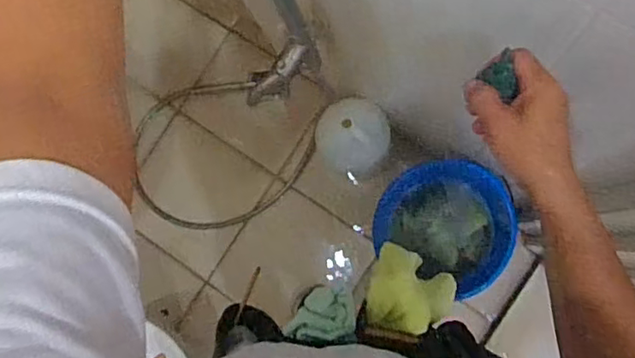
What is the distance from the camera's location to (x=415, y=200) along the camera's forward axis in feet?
4.195

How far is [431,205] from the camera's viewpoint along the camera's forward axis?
1.267 m

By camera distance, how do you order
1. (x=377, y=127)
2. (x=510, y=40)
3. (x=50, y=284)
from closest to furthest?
(x=50, y=284), (x=510, y=40), (x=377, y=127)

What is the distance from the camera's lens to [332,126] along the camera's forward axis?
4.176ft

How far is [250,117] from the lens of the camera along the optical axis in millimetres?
1458

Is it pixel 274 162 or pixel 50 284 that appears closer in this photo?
pixel 50 284

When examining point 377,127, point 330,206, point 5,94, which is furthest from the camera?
point 330,206

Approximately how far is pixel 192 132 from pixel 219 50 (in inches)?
8.23

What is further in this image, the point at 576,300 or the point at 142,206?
the point at 142,206

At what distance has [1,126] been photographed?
26.8 centimetres

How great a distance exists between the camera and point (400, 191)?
1.284 m

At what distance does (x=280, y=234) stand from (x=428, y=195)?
0.379 meters

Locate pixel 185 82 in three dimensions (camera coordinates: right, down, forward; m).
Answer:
(-0.325, -0.237, 1.492)

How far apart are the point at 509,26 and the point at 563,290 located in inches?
8.92

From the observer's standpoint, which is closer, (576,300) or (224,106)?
(576,300)

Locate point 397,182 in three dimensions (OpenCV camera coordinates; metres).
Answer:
(0.169, 0.008, 1.282)

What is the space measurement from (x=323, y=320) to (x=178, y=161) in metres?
0.942

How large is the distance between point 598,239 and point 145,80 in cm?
127.6

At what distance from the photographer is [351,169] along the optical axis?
1297 mm

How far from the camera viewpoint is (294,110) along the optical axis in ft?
4.642

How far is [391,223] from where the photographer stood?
1300 millimetres

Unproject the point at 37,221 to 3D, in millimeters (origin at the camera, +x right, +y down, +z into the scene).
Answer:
(-115, 17, 249)

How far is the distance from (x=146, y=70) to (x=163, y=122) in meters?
0.133
